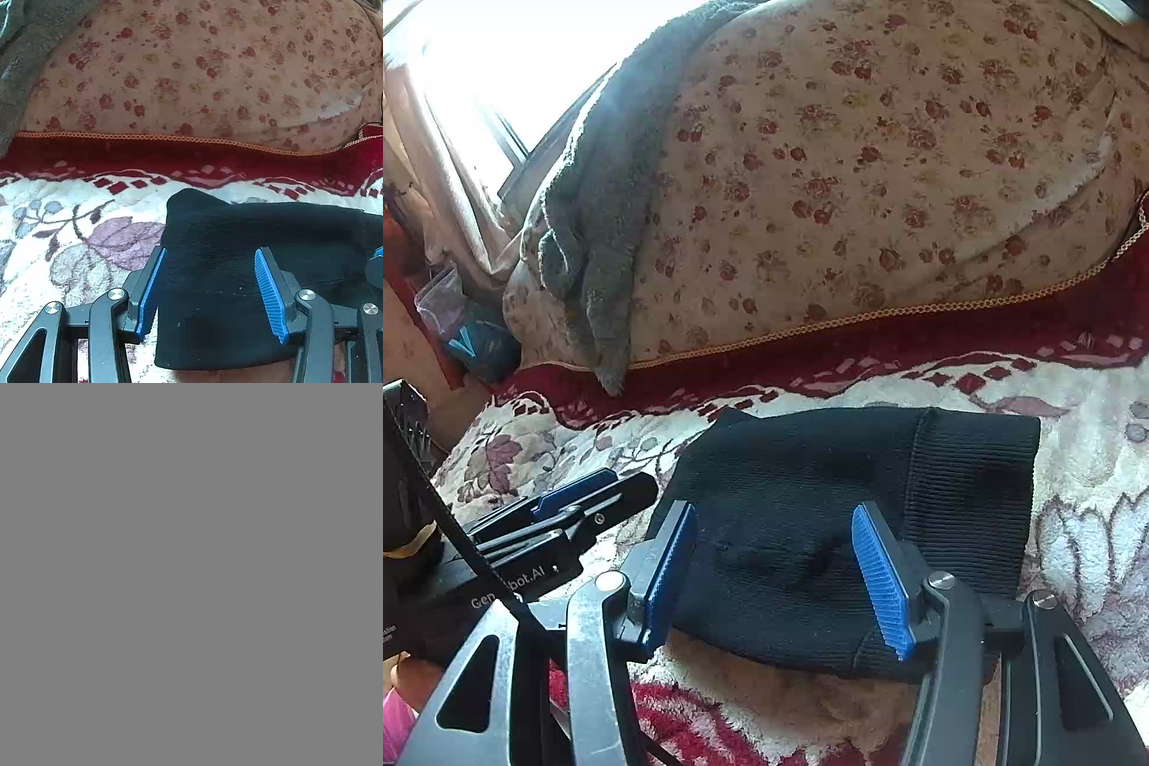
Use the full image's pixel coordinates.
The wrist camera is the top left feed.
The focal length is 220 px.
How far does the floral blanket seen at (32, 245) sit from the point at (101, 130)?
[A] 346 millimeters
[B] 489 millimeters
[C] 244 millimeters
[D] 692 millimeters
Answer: C
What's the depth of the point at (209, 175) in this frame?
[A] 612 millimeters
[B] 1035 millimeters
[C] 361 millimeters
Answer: C
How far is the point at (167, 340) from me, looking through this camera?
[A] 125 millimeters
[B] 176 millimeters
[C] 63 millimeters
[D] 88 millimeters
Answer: A
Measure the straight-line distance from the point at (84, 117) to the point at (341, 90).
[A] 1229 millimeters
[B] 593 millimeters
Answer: B
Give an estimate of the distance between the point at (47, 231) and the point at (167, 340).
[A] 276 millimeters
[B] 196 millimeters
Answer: B
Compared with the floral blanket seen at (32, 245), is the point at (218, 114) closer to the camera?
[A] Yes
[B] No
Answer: B
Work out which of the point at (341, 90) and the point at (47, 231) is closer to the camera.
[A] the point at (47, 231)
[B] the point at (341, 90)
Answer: A
